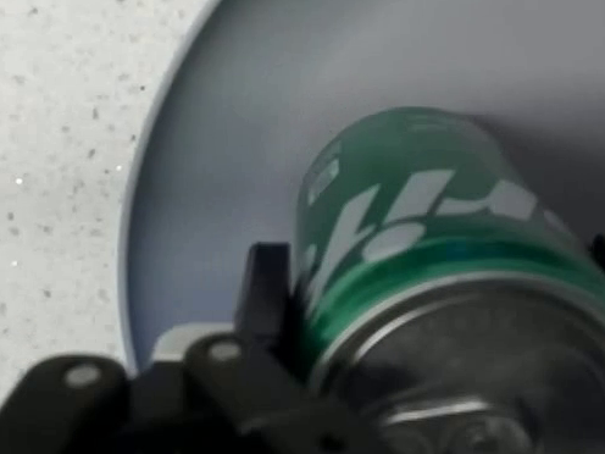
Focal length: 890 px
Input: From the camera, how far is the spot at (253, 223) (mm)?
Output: 248 millimeters.
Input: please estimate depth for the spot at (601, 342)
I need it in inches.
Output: 5.1 inches.
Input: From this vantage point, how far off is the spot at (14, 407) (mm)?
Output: 111 millimeters.
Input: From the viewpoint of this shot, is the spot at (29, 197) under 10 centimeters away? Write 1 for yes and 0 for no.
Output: 0
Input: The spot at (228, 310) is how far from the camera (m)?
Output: 0.256 meters.
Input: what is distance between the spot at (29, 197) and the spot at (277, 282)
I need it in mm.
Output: 125 millimeters.
